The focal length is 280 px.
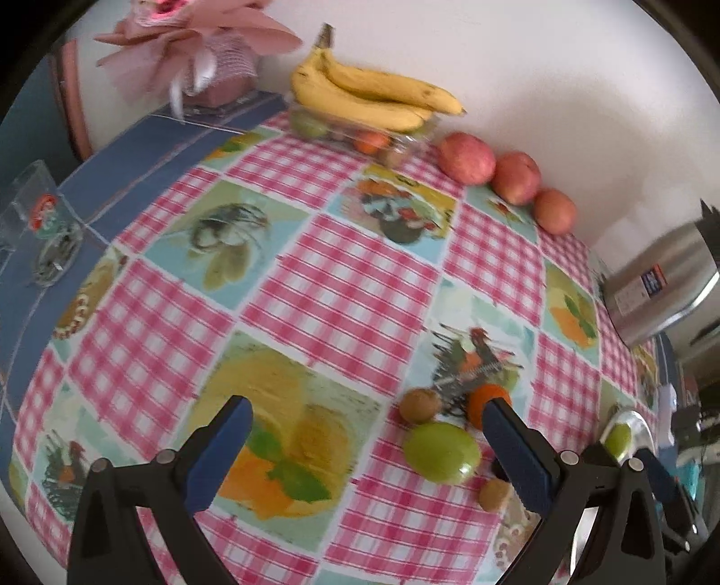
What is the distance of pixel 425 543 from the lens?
140 millimetres

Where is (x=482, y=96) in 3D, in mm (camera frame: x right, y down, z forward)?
(164, -307, 269)

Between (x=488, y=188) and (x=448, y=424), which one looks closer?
(x=448, y=424)

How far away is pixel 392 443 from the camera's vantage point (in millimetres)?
171

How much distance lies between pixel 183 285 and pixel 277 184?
0.450ft

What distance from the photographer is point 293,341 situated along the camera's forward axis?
185 mm

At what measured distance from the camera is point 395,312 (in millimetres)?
214

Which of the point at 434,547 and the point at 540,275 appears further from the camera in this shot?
the point at 540,275

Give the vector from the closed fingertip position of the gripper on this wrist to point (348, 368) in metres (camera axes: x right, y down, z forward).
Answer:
(-0.011, 0.001, 0.056)

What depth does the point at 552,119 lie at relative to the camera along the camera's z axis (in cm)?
24.6

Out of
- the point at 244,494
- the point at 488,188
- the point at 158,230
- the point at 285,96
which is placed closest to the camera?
the point at 244,494

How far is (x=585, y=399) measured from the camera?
0.22 m

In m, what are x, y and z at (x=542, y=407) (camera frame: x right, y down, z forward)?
(0.162, 0.084, 0.206)

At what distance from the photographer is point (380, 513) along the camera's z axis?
5.78 inches

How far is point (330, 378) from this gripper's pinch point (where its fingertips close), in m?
0.06

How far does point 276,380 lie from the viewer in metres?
0.17

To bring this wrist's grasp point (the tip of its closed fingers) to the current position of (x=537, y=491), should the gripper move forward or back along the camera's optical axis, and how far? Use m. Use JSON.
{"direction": "back", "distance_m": 0.072}

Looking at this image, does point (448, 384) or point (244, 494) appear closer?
point (244, 494)

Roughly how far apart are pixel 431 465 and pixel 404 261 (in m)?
0.17

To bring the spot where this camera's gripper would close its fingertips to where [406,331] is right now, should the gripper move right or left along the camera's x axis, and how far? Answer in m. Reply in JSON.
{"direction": "right", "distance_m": 0.032}

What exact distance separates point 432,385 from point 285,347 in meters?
0.11

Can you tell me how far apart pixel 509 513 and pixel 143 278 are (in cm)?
35.7

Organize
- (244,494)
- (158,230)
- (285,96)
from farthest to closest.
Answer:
(285,96) > (158,230) > (244,494)

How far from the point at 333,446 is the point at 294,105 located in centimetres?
34.9

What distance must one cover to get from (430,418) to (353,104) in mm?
314

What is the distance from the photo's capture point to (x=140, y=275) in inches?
6.86

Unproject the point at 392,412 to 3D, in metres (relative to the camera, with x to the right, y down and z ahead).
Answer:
(0.019, 0.065, 0.180)
